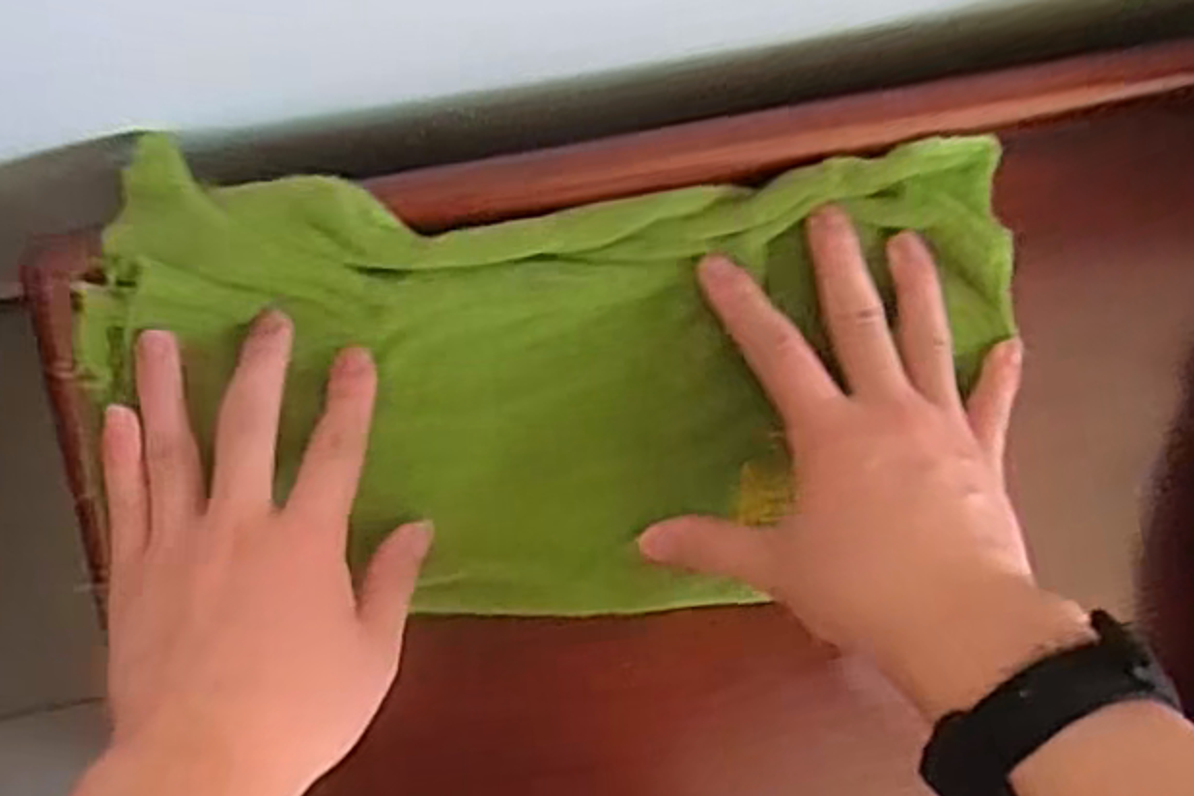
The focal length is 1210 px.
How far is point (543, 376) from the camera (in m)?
0.418
